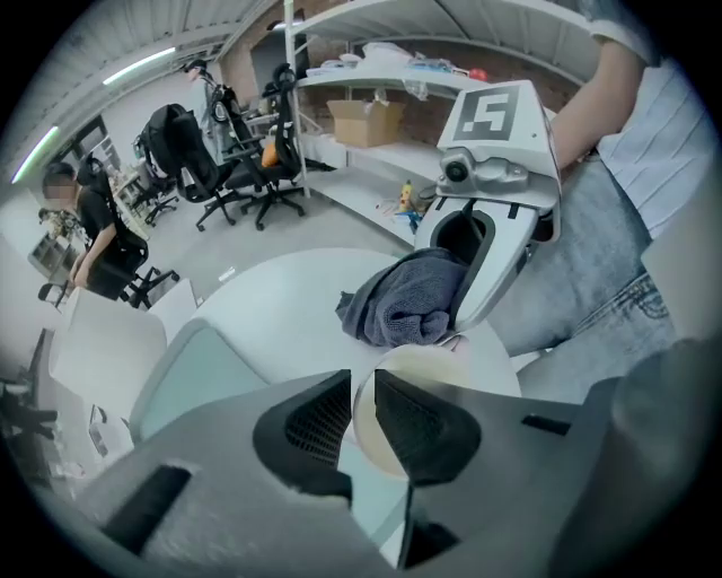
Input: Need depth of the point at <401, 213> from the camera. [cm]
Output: Approximately 115.0 cm
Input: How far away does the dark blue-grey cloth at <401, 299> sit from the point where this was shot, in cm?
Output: Approximately 10.3 cm
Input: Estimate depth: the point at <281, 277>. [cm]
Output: Approximately 23.4 cm
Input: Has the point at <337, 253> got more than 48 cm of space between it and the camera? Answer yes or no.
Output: No
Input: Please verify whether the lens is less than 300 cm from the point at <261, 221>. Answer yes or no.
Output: Yes
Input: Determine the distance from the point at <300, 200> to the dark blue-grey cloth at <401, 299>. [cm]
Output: Approximately 170.8 cm
